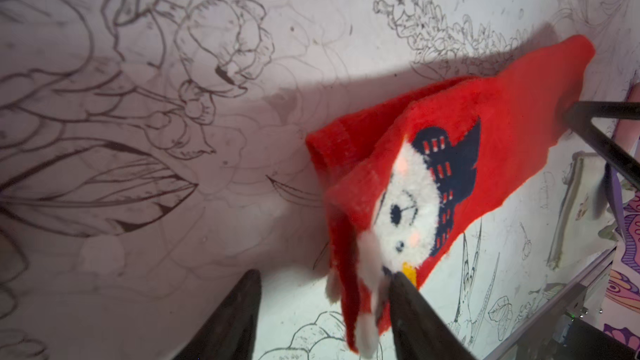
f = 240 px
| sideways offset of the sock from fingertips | right 0.038m |
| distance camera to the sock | 0.096m |
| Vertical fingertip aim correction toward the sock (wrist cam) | up |
